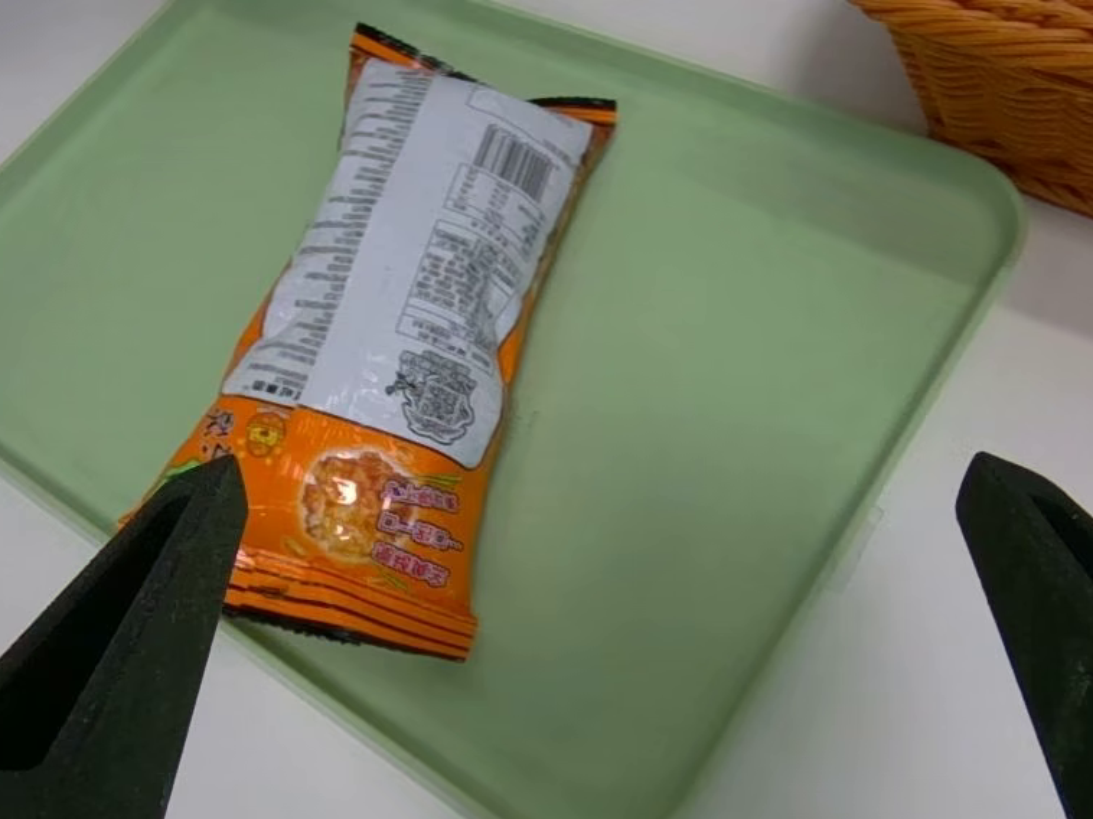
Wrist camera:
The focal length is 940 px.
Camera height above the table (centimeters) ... 26.8
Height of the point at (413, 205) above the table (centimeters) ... 5.8
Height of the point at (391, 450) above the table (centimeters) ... 4.6
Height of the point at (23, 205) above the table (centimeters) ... 0.0
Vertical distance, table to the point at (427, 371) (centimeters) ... 4.7
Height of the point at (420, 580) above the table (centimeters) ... 2.7
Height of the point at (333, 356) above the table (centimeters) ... 5.6
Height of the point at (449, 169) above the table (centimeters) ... 5.5
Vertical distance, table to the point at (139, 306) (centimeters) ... 0.0
